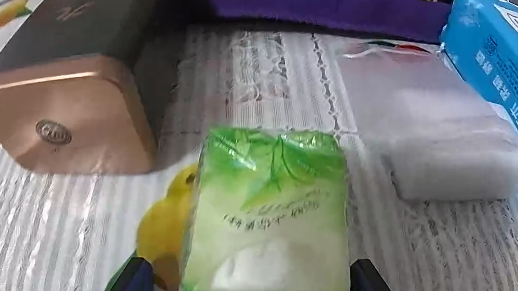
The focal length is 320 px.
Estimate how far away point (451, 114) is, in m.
0.125
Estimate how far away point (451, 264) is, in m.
0.122
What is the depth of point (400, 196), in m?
0.141
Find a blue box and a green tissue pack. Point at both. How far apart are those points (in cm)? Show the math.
Blue box: pixel (499, 50), depth ≈ 14.2 cm
Green tissue pack: pixel (266, 246), depth ≈ 9.4 cm
Gap in the image plane ≈ 18.2 cm
Depth gap = 14.2 - 9.4 = 4.8 cm
Straight-line distance = √(gap in the image plane² + depth gap²) = √(18.2² + 4.8²) = 18.8 cm
